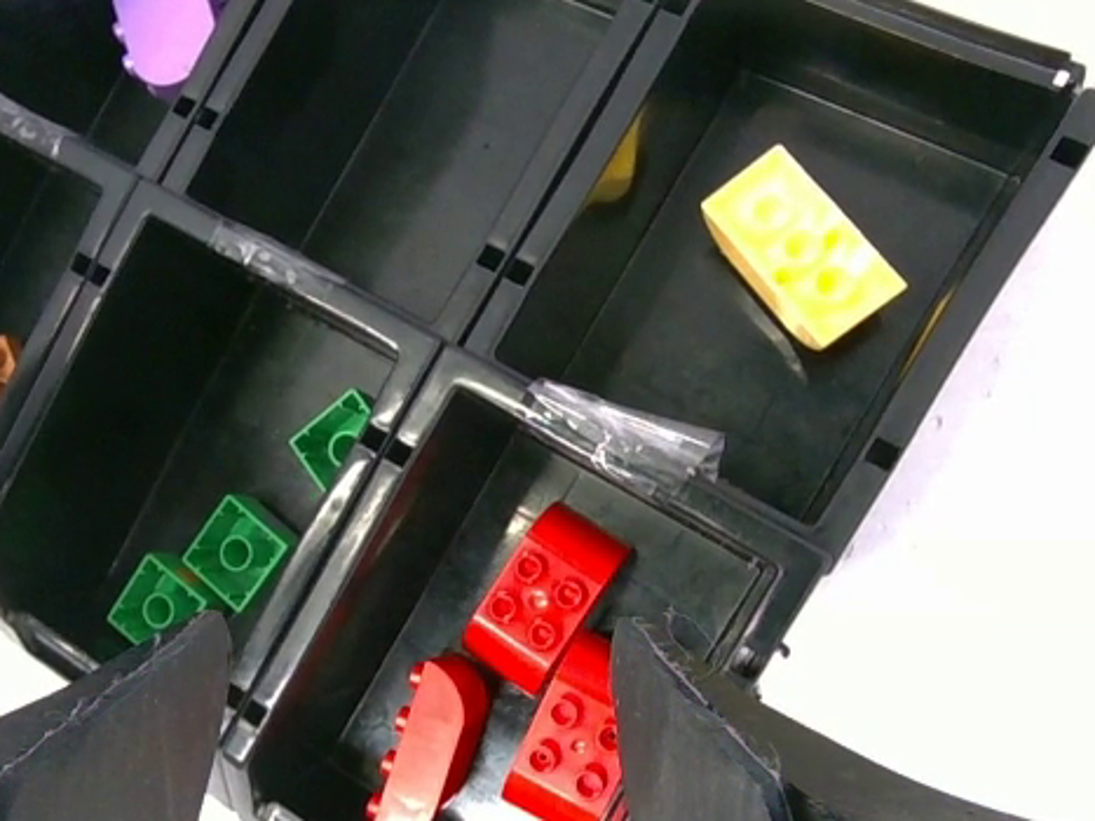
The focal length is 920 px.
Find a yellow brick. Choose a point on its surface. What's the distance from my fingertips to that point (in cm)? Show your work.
Where the fingertips would meet: at (414, 640), depth ~ 14.9 cm
Yellow brick: at (800, 245), depth ~ 29.8 cm
Forward = object depth - fingertip depth = 29.8 - 14.9 = 14.9 cm
Right of the fingertips ~ 12.0 cm
Down from the fingertips ~ -11.0 cm
Straight-line distance = sqrt(forward**2 + right**2 + down**2) = sqrt(14.9**2 + 12.0**2 + (-11.0)**2) = 22.1 cm
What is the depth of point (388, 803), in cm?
30.7
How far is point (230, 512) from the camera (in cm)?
34.7
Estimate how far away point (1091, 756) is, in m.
0.285
